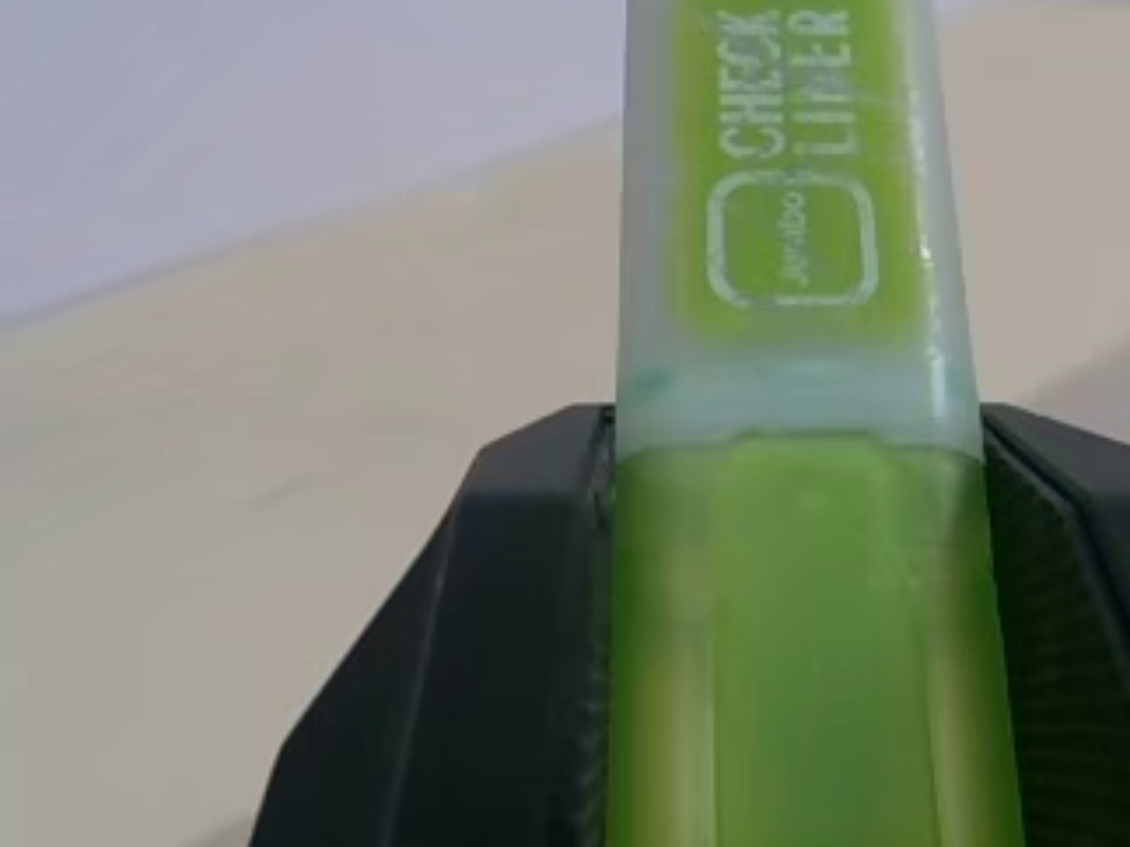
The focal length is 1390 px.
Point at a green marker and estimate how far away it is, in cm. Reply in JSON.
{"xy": [813, 806], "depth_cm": 7.7}
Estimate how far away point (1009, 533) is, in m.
0.08
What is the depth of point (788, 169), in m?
0.10
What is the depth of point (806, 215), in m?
0.10
